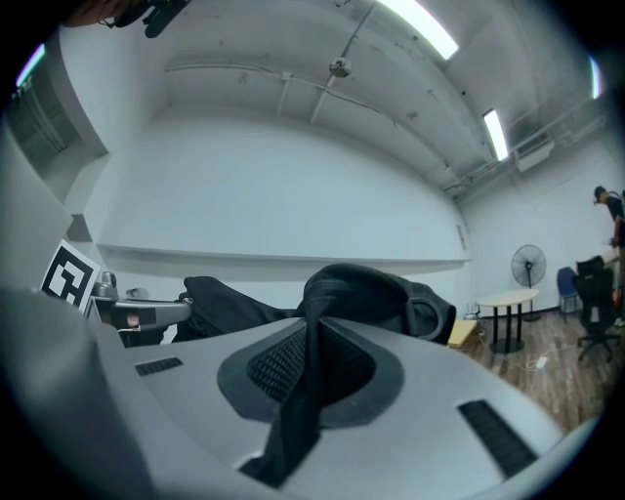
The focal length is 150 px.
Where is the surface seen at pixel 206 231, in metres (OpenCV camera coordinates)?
(-0.638, -0.089, 0.751)

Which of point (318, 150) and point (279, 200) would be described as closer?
point (279, 200)

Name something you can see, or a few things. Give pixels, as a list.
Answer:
- bag (376, 292)

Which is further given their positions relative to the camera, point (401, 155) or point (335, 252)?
point (401, 155)

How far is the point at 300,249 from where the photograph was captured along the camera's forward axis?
3.110ft

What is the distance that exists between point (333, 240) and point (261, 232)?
505 mm

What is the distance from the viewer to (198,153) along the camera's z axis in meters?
0.833

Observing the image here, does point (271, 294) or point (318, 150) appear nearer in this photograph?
point (271, 294)

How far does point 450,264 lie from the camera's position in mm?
1969

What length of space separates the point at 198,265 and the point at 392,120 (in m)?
2.405

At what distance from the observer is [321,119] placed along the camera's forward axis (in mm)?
1394

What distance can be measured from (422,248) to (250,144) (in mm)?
2053

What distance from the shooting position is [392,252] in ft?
4.155

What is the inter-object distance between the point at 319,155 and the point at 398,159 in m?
1.510

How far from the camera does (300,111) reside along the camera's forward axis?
4.176ft

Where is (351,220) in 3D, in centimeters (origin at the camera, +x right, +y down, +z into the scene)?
(29.9, -22.2, 118.2)

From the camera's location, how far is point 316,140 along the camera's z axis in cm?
133.1

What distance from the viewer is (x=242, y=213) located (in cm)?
86.6
